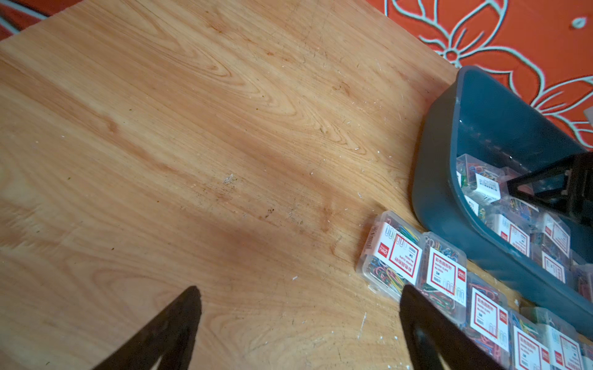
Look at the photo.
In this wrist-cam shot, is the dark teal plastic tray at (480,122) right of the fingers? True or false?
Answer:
True.
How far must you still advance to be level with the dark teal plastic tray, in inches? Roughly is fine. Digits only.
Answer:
11
